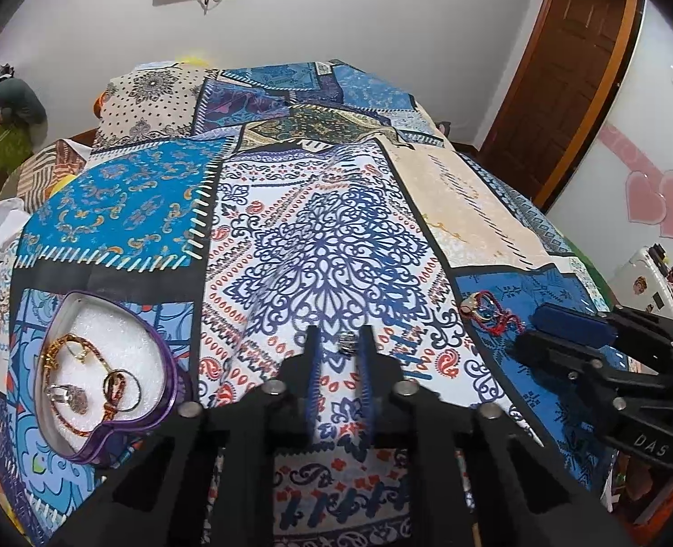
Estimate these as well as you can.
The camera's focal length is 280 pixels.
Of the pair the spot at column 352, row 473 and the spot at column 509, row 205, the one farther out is the spot at column 509, row 205.
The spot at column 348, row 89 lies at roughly 574 mm from the camera.
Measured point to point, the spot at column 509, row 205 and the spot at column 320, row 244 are 271 mm apart.
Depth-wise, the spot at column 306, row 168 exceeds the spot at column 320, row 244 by 93 mm.
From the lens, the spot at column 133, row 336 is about 119 mm away.
